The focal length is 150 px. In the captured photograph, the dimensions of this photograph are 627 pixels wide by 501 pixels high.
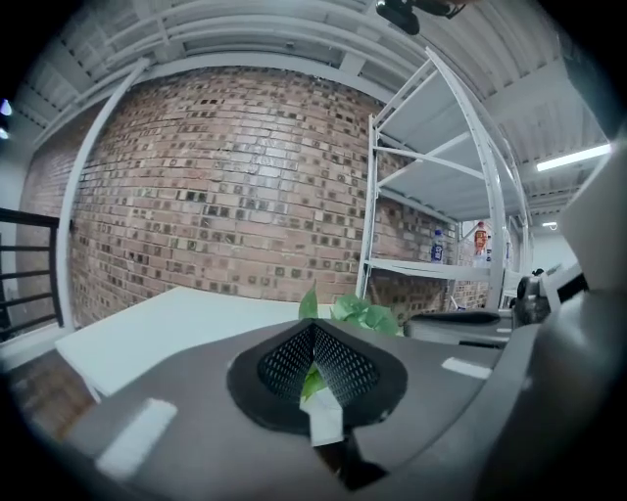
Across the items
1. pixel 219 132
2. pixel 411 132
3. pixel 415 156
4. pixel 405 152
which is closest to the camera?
pixel 415 156

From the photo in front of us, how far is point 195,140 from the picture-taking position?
0.58 meters

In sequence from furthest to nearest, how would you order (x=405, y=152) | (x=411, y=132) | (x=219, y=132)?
(x=411, y=132)
(x=219, y=132)
(x=405, y=152)

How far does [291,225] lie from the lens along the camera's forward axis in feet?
2.33

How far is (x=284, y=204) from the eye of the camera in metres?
0.70

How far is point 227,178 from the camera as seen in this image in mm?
638

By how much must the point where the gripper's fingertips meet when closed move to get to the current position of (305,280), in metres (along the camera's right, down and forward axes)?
(-0.050, 0.106, 0.614)

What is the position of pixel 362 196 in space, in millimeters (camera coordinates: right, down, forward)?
(284, -302, 802)

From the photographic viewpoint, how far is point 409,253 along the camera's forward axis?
885mm

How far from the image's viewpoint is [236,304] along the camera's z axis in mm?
569

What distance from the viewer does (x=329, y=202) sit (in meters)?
0.76

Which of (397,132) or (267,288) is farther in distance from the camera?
(397,132)

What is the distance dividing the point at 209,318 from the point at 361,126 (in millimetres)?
1340

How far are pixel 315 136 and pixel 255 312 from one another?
3.173 feet

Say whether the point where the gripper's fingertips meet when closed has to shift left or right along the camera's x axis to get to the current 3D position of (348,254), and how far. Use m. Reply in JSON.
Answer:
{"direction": "right", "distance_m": 0.177}

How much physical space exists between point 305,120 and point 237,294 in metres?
1.04

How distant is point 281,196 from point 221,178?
32.2cm

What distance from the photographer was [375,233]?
2.687 feet

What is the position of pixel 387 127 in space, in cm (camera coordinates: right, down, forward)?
(47.7, -78.4, 73.9)

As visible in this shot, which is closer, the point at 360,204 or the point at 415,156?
the point at 415,156

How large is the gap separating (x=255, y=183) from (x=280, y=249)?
0.35 meters

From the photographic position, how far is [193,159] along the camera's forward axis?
23.15 inches

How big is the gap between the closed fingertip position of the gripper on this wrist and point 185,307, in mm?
606

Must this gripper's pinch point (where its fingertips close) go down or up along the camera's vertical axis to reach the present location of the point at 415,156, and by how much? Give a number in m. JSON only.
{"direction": "up", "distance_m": 0.406}

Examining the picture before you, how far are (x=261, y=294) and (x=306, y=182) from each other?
606mm

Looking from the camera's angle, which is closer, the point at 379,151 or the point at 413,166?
the point at 413,166

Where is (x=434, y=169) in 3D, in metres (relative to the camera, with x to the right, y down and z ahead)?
(0.525, -0.343, 0.491)
